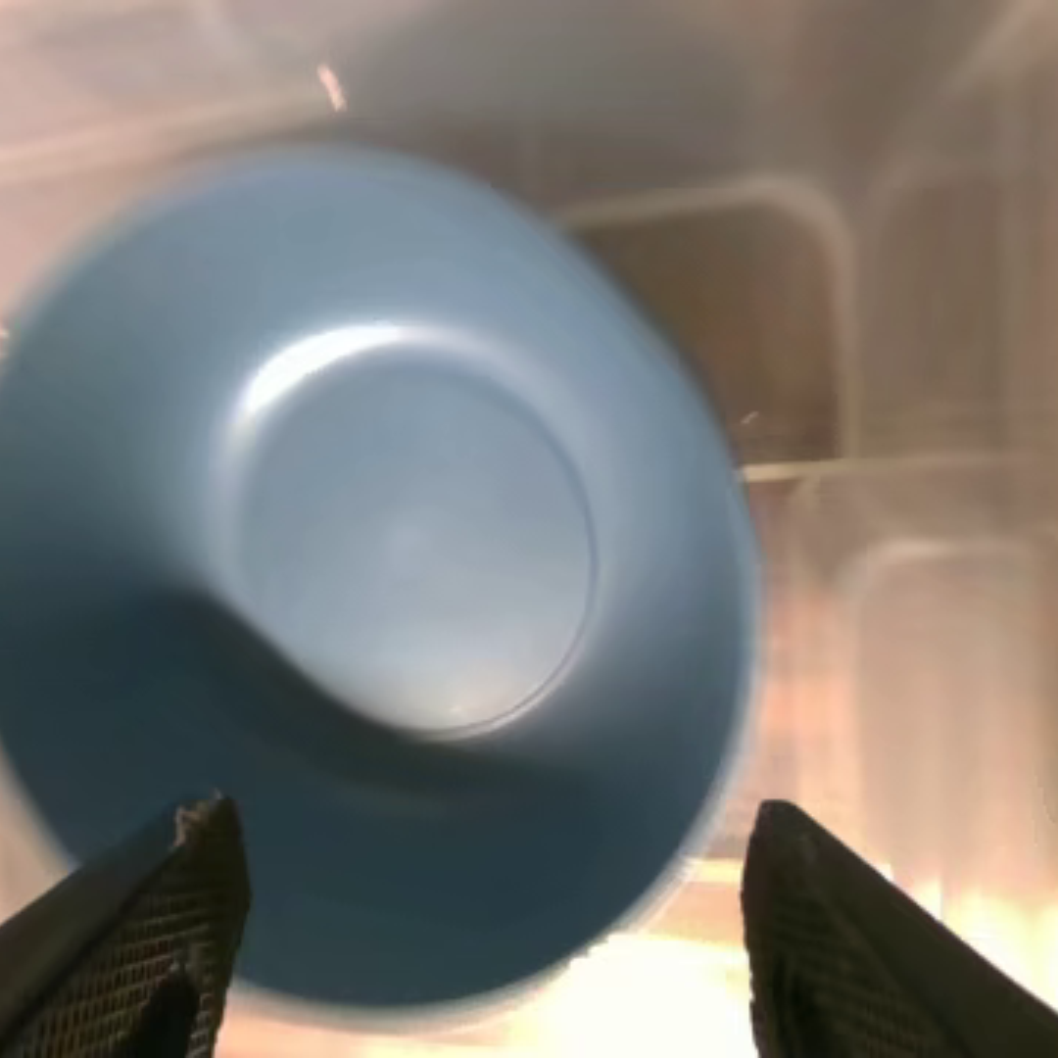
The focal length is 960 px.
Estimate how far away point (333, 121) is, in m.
0.271
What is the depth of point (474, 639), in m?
0.264
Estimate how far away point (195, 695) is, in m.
0.248
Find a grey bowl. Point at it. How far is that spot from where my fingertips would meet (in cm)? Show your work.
Where the fingertips would meet: pixel (480, 875), depth ≈ 9.5 cm
Grey bowl: pixel (357, 559), depth ≈ 27.4 cm
Forward = object depth - fingertip depth = 27.4 - 9.5 = 17.9 cm
Right of the fingertips ≈ -3.6 cm
Down from the fingertips ≈ -2.5 cm
Distance = √(forward² + right² + down²) = √(17.9² + (-3.6)² + (-2.5)²) = 18.4 cm
